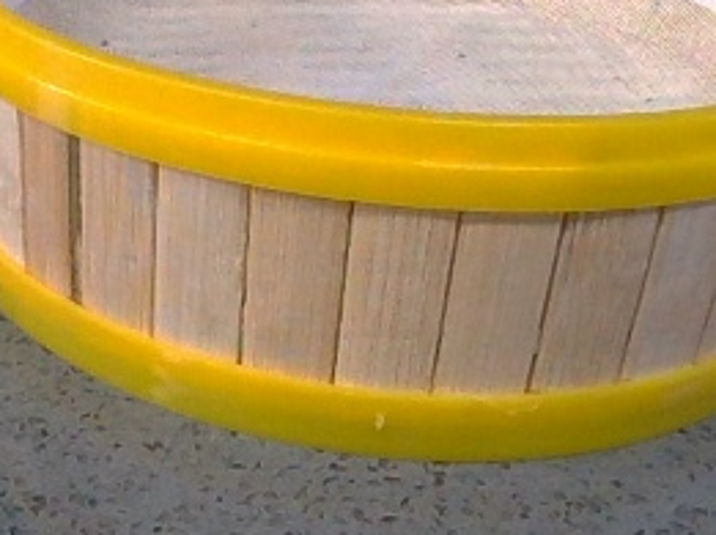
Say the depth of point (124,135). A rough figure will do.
Roughly 7 inches.

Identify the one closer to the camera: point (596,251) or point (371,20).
It's point (596,251).

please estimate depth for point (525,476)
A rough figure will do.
About 8 inches from the camera.

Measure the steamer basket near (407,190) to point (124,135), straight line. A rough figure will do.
~2 inches

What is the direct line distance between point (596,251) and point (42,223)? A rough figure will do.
Just about 4 inches.

